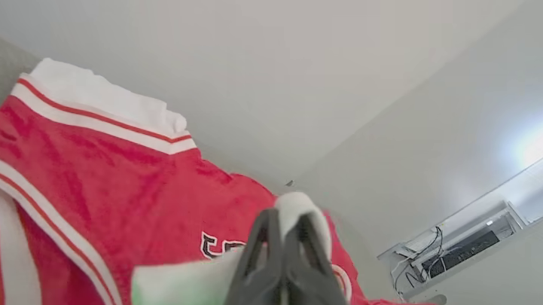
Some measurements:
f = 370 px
Estimate the camera's range to pixel (x=10, y=144). In mm, please.
=> 217 mm
How far back is pixel (x=99, y=15) relative to pixel (x=143, y=235), as seen by the camera, in mm?
=> 207 mm
how far between pixel (x=143, y=235) and pixel (x=99, y=15)
In mm, please.
=> 325 mm
